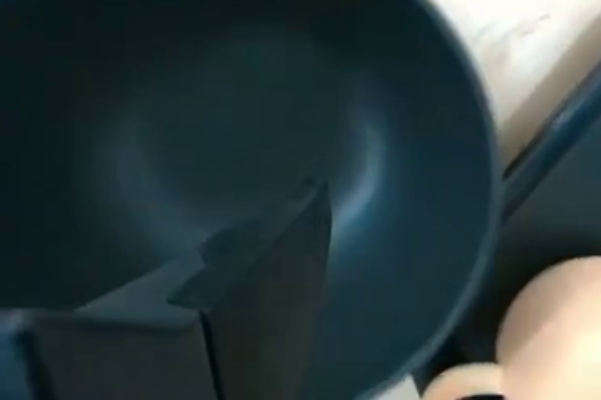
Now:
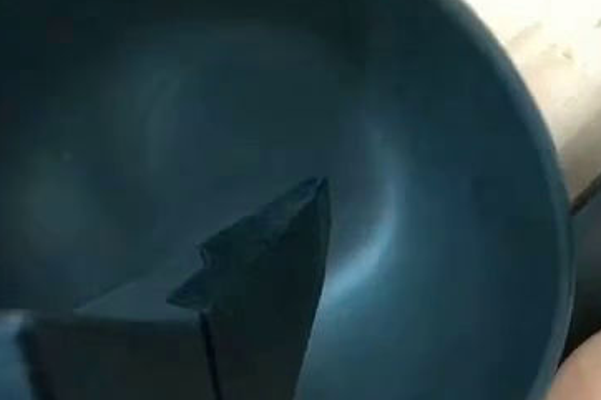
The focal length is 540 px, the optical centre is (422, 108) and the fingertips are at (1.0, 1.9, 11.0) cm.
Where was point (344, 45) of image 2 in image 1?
[336, 48]
